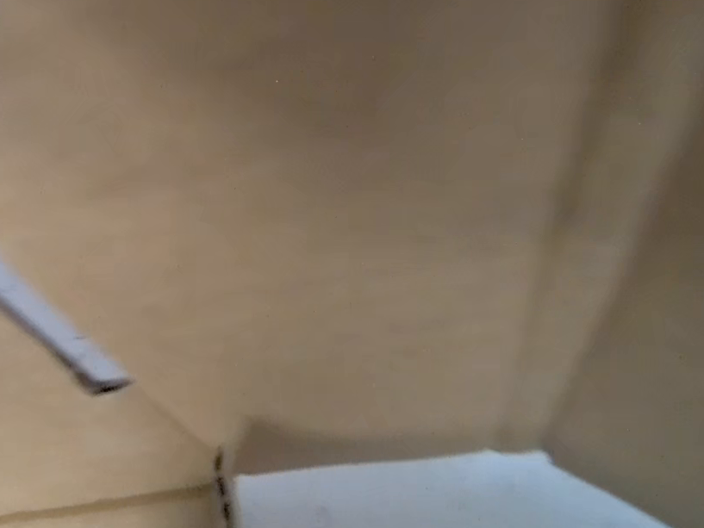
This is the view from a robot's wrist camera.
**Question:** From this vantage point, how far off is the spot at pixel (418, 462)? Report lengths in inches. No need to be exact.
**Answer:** about 5 inches

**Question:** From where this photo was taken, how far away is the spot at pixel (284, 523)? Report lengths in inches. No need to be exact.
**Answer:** about 5 inches

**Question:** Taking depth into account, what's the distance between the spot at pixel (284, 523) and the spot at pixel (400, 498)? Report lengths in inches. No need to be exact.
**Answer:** about 1 inch

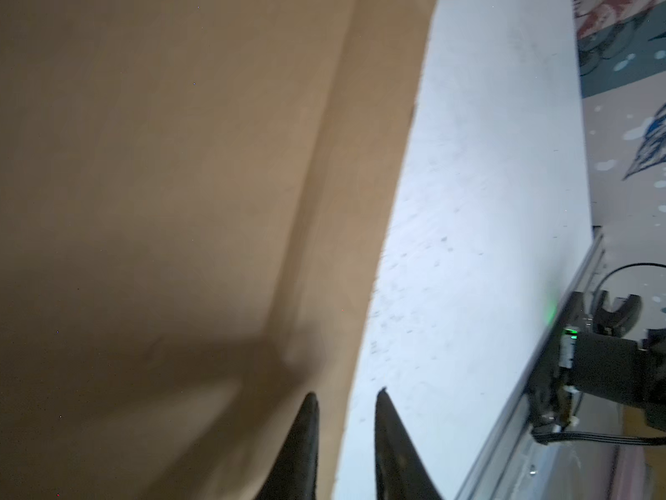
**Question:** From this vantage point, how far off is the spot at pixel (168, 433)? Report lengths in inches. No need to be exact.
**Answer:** about 4 inches

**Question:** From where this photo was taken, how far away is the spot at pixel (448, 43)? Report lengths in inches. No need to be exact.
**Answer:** about 7 inches

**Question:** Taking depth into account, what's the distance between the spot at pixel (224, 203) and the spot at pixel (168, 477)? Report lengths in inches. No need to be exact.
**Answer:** about 3 inches

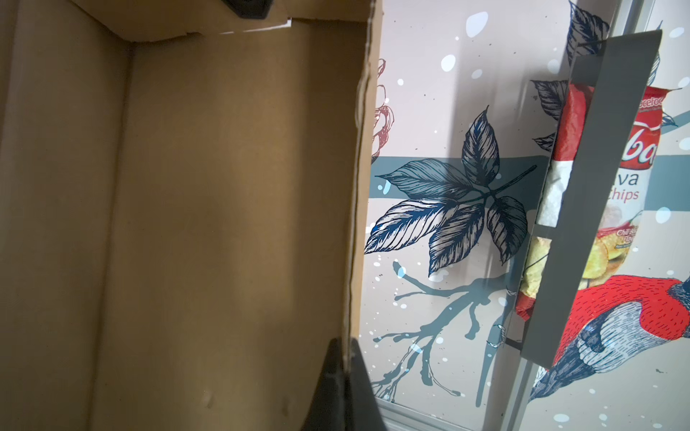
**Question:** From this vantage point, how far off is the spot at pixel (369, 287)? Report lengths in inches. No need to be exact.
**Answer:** about 24 inches

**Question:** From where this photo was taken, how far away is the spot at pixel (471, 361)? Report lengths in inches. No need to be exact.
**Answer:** about 22 inches

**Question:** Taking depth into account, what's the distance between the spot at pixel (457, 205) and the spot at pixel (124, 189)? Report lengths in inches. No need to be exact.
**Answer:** about 19 inches

